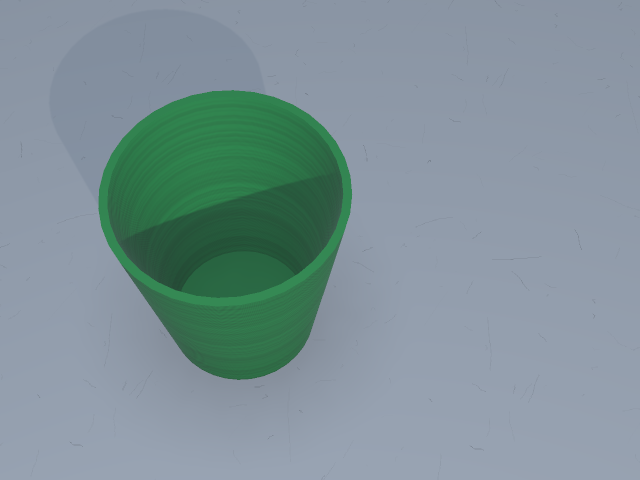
How far from point (155, 98) is the cup at (229, 224)? Don't use digits. nine centimetres
Which is the closer of the two, point (155, 98) or point (178, 244)? point (178, 244)
Work out how far the cup at (229, 224) is from the camera's viewpoint. Don't use digits. forty-three centimetres
I'm trying to tell which is farther from the camera, point (296, 315) or point (194, 235). point (194, 235)
So is point (30, 158) further from the camera than 30 centimetres, would you say? yes
